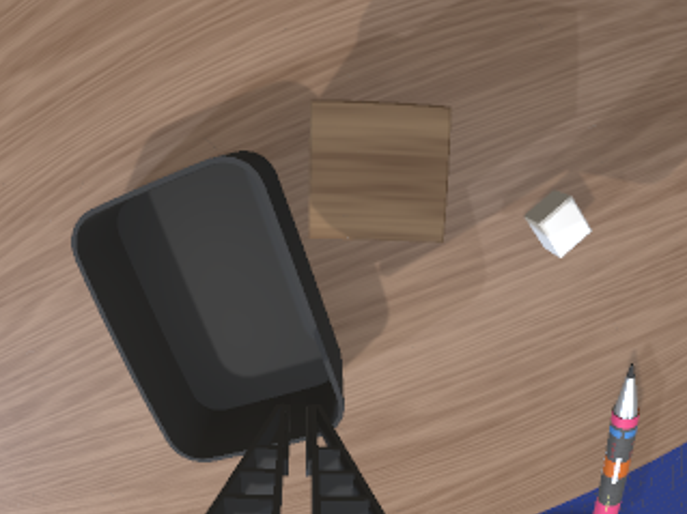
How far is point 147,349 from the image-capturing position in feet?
0.659

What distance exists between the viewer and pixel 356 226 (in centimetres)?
16.6

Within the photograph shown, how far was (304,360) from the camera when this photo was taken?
0.228 metres

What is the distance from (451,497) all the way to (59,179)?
0.281 meters

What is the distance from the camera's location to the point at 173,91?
0.195m

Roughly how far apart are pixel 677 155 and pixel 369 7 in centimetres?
17.3

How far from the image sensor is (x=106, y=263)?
7.43 inches

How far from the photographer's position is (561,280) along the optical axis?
225mm

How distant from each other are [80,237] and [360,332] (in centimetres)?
13.4

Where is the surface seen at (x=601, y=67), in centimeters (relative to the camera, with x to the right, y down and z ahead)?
(12.6, -9.2, 19.8)

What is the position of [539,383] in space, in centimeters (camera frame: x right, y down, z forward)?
(10.8, 6.7, 24.0)

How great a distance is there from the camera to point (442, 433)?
246 mm

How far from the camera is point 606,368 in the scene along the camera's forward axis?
0.240 metres
